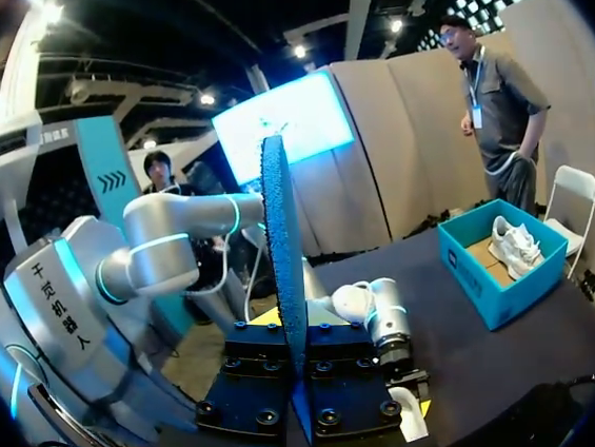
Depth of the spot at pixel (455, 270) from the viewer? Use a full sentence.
In camera coordinates, the spot at pixel (455, 270) has a depth of 21.5 inches.
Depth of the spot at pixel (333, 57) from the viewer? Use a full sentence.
In camera coordinates, the spot at pixel (333, 57) has a depth of 160.4 inches.
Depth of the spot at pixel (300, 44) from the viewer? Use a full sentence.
In camera coordinates, the spot at pixel (300, 44) has a depth of 151.8 inches.
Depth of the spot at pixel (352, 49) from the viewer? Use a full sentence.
In camera coordinates, the spot at pixel (352, 49) has a depth of 152.0 inches.
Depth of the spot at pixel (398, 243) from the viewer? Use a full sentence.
In camera coordinates, the spot at pixel (398, 243) has a depth of 35.4 inches.
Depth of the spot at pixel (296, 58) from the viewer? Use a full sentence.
In camera coordinates, the spot at pixel (296, 58) has a depth of 159.0 inches.
